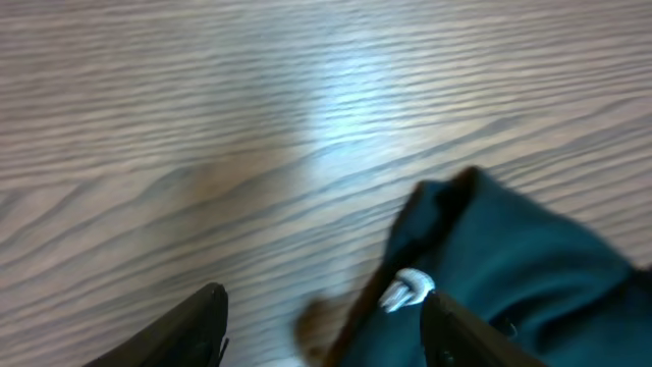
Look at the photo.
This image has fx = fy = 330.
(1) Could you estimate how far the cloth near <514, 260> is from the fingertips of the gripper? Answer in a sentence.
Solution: The distance separating the cloth near <514, 260> from the fingertips is 13.6cm.
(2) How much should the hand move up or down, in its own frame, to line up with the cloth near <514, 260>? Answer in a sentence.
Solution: For the arm to point straight at the cloth near <514, 260>, its up/down shift in gripper coordinates is 4.5cm down.
